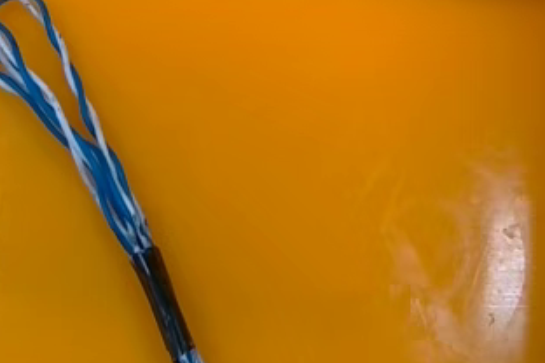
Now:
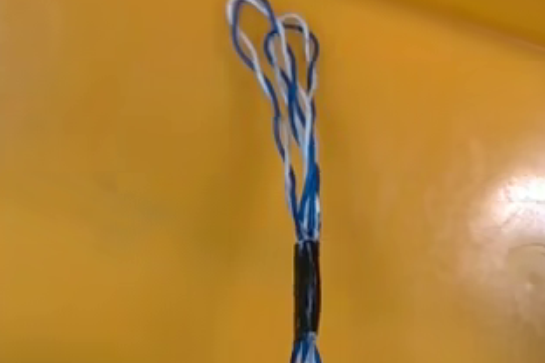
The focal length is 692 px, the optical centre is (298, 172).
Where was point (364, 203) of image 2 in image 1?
[180, 187]
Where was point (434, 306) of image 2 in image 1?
[299, 304]
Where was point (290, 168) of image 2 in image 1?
[74, 159]
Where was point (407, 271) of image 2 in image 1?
[255, 265]
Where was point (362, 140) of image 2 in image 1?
[164, 110]
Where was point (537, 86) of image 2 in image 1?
[372, 11]
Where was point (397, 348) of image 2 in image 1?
out of view
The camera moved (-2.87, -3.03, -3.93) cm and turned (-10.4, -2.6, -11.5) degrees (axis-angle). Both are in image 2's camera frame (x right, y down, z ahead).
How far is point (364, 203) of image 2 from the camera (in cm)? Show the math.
Same point in image 1: (180, 187)
Lens distortion: small
Corrected for the turn = (180, 187) rotated by (10.4, 2.6, 11.5) degrees = (222, 41)
Parallax in y = 41 − 203 = -162 px
Pixels from centre = 41 − 172 = -131 px
Depth = (focal length × move down − pixels from centre × move ahead) / parallax = (692 × (-3.03) − (-131) × (-3.93)) / (-162) = (-2096.76 − 514.83) / (-162) = -2611.59 / (-162) = 16.1 cm
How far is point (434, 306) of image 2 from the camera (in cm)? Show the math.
Same point in image 1: (299, 304)
Lens distortion: small
Corrected for the turn = (299, 304) rotated by (10.4, 2.6, 11.5) degrees = (317, 178)
Parallax in y = 178 − 306 = -128 px
Pixels from centre = 178 − 172 = 6 px
Depth = (focal length × move down − pixels from centre × move ahead) / parallax = (692 × (-3.03) − 6 × (-3.93)) / (-128) = (-2096.76 − (-23.58)) / (-128) = -2073.18 / (-128) = 16.2 cm
